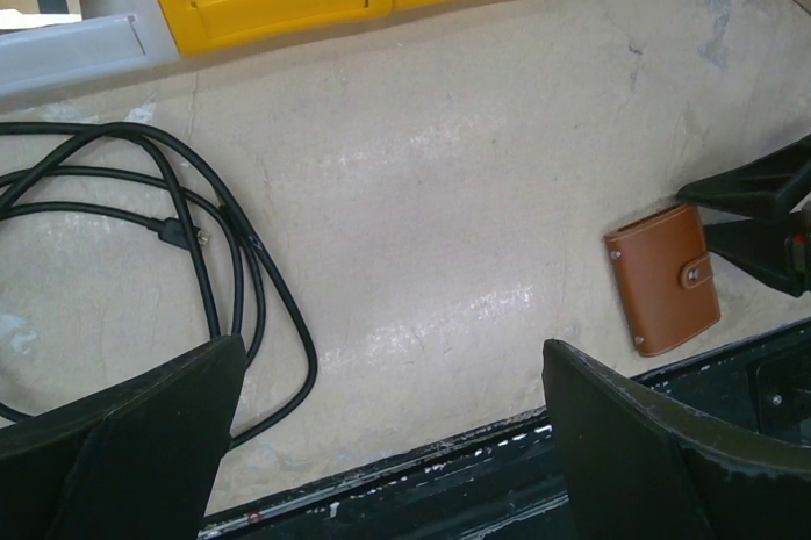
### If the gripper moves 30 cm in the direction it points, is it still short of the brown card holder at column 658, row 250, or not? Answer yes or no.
no

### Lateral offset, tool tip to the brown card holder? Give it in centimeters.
right: 19.2 cm

